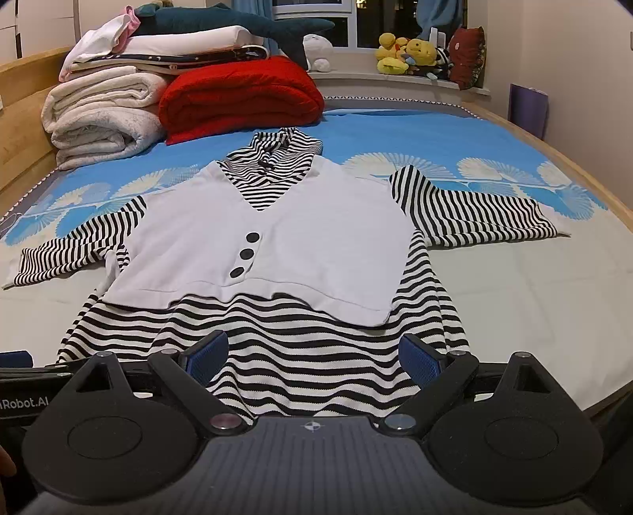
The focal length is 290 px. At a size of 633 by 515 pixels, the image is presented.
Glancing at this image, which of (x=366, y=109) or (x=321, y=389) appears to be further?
(x=366, y=109)

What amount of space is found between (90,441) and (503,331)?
39.3cm

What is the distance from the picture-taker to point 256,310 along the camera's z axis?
0.35 m

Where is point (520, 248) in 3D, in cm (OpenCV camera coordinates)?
(35.6, -3.0, 42.6)

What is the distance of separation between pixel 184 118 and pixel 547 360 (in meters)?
1.16

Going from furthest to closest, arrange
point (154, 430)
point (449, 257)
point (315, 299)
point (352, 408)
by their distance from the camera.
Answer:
point (449, 257)
point (315, 299)
point (352, 408)
point (154, 430)

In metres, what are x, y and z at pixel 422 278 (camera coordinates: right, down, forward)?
(0.142, 0.017, 0.377)

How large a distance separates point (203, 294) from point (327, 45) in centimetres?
147.3

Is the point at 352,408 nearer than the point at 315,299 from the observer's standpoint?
Yes

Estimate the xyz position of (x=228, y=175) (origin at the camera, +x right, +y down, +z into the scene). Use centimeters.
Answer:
(-19.5, -20.1, 62.3)

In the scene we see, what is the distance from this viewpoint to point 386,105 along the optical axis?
119.4 cm

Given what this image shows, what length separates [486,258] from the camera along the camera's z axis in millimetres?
410

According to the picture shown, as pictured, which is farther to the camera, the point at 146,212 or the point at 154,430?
the point at 146,212

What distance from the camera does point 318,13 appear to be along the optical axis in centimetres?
162.4

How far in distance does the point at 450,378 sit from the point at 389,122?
3.615 ft

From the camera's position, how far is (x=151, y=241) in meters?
0.47

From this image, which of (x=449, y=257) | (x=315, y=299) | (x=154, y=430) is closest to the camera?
(x=154, y=430)

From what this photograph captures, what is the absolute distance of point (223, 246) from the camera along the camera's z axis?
17.53 inches

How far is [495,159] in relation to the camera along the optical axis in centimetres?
74.3

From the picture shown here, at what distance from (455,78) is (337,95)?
26.85 inches

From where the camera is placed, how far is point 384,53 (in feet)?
4.27

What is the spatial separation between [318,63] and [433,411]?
1.60 meters

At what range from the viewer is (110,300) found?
350mm
